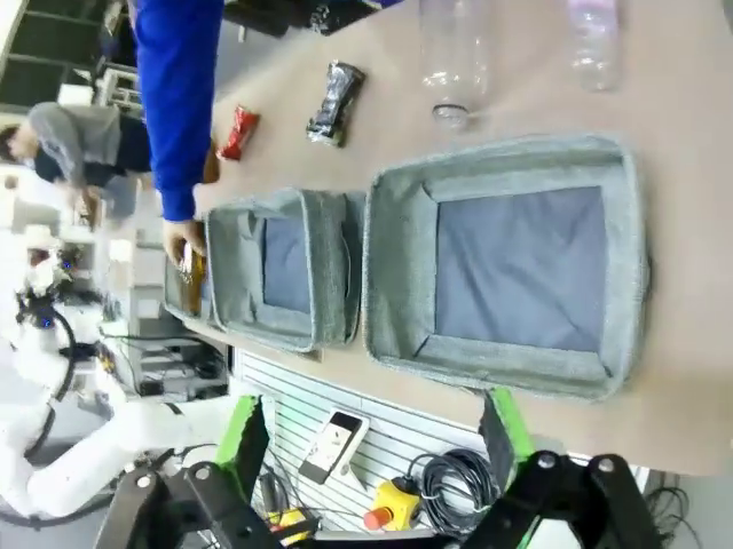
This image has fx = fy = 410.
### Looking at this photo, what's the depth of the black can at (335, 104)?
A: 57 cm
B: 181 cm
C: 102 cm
A

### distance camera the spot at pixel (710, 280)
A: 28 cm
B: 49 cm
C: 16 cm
A

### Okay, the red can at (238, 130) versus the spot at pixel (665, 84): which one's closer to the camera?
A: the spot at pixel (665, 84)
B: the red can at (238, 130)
A

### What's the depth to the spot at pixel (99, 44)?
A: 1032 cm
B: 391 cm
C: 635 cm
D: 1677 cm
B

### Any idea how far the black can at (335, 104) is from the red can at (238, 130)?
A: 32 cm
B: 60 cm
A

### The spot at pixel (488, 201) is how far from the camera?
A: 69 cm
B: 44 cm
B

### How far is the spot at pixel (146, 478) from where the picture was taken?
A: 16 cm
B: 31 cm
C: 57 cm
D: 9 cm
D

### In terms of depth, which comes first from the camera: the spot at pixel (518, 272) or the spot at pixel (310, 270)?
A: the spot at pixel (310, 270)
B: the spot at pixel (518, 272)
B

